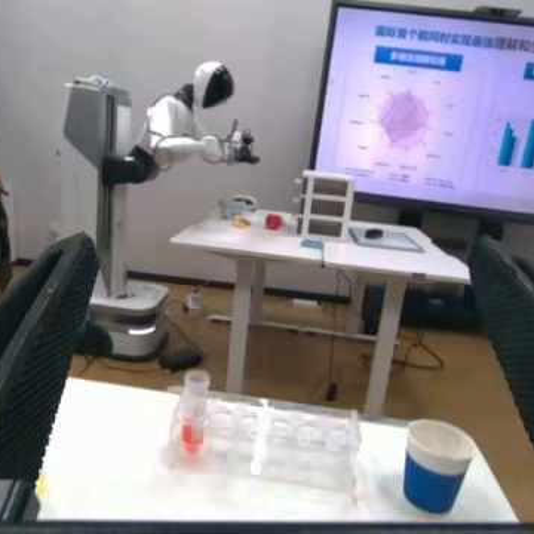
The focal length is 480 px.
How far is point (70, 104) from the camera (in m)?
2.17
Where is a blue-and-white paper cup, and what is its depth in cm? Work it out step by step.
Pixel: (439, 445)
Endpoints: (405, 464), (467, 469)
Span in the image = √((467 - 405)² + (469 - 464)²) = 62 px
Actual span ≈ 6.8 cm
Depth = focal length · actual span / span in the image = 480 · 6.8 / 62 = 52.6 cm
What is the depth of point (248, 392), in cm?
224.1
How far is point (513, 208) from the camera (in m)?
3.01
